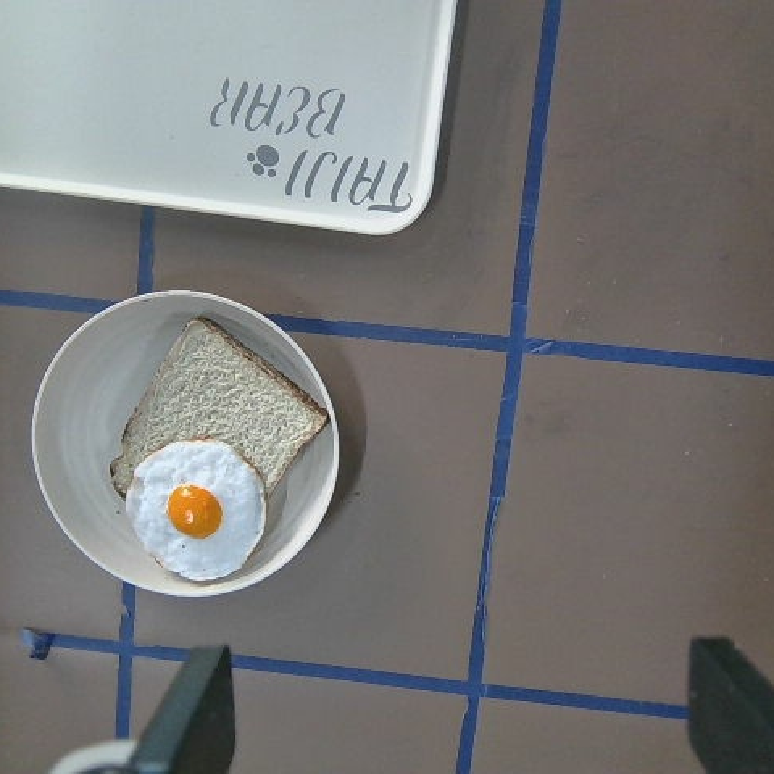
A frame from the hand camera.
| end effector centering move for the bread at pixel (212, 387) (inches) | left: 5.2 and up: 0.9 |
